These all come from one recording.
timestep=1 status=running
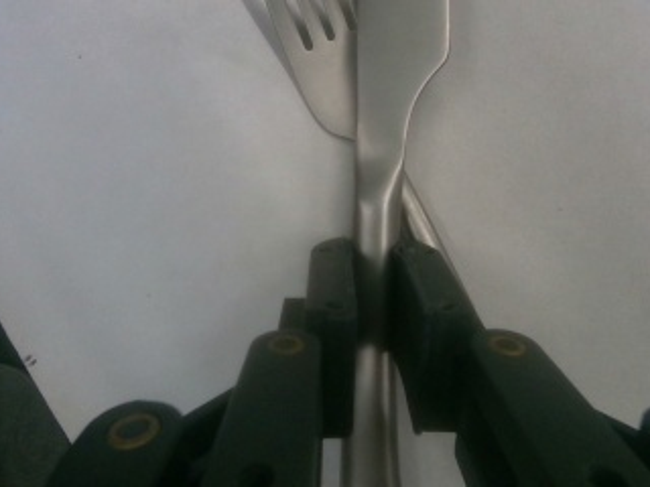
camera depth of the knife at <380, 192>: 9 cm
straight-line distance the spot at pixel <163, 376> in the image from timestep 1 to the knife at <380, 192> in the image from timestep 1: 7 cm
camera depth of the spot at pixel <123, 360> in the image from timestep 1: 11 cm
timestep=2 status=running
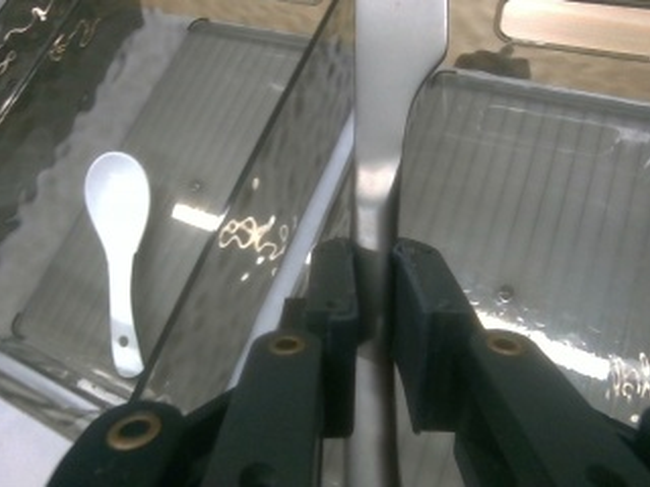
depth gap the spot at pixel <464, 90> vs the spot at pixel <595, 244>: 5 cm
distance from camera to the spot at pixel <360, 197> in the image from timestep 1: 9 cm
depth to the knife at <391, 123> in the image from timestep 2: 8 cm
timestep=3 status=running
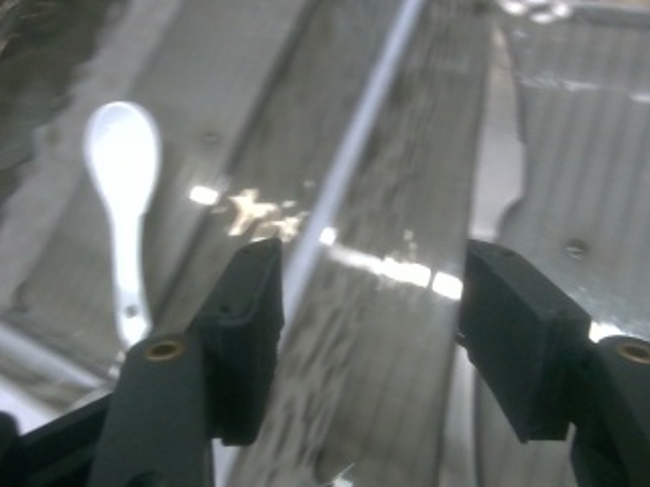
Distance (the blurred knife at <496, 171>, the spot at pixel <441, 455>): 12 cm
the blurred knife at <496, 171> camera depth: 20 cm
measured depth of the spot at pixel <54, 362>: 24 cm
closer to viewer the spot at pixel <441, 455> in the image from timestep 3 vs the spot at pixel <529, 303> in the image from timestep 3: the spot at pixel <529, 303> in the image from timestep 3
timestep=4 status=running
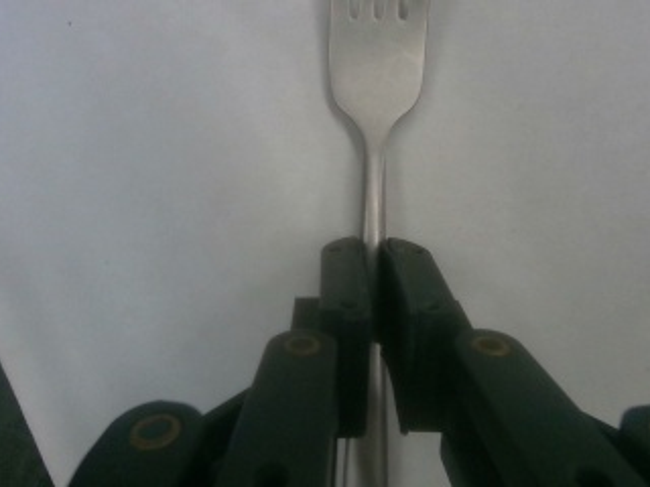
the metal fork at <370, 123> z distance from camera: 10 cm
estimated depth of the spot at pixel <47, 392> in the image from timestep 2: 19 cm
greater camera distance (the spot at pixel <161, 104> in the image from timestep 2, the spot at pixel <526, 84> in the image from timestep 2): the spot at pixel <161, 104> in the image from timestep 2
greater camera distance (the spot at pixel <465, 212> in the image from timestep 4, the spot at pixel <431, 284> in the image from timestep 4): the spot at pixel <465, 212> in the image from timestep 4
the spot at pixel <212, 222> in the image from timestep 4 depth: 11 cm
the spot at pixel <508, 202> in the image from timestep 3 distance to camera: 20 cm
